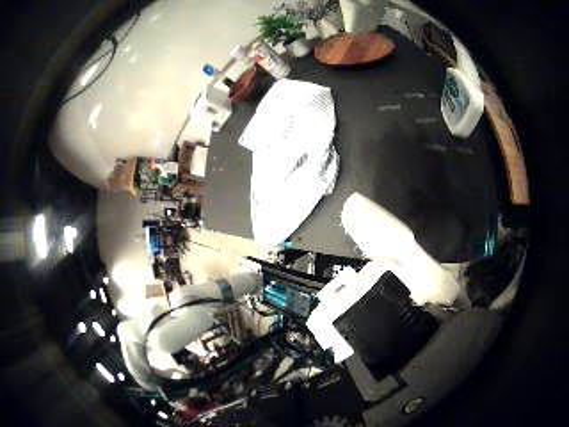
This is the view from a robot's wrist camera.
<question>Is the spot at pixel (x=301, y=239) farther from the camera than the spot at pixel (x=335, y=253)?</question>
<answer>Yes</answer>
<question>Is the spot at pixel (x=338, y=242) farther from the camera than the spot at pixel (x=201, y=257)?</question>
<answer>No</answer>
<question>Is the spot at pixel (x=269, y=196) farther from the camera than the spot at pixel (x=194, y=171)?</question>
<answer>No</answer>
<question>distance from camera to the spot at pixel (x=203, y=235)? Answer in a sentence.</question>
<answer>The spot at pixel (x=203, y=235) is at a depth of 257 centimeters.</answer>
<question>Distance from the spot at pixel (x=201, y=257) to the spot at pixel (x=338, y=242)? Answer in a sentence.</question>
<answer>As the crow flies, the spot at pixel (x=338, y=242) to the spot at pixel (x=201, y=257) is 320 centimeters.</answer>
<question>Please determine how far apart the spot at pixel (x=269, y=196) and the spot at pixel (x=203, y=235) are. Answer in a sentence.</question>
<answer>The Euclidean distance from the spot at pixel (x=269, y=196) to the spot at pixel (x=203, y=235) measures 280 centimeters.</answer>
